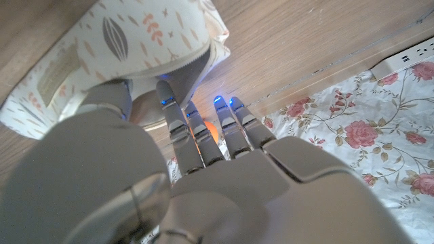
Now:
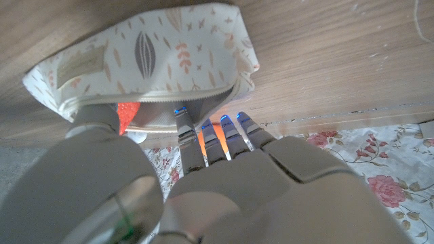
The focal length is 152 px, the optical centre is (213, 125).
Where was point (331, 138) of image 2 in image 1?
[306, 104]
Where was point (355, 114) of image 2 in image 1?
[318, 73]
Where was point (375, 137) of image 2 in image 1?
[340, 91]
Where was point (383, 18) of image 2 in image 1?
out of view
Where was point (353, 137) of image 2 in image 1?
[324, 97]
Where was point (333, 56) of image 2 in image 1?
[280, 19]
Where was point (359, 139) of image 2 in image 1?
[329, 98]
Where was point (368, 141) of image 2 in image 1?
[336, 96]
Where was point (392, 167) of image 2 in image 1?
[361, 112]
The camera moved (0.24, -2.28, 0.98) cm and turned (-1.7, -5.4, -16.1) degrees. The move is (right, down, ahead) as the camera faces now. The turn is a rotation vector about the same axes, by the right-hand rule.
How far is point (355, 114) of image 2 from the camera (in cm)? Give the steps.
Match in image 1: (318, 73)
Lens distortion: small, but non-square pixels can throw off triangulation
Depth ≈ 31.7 cm
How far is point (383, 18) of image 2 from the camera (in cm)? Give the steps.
Match in image 1: out of view, so can't triangulate
Depth ≈ 9.6 cm
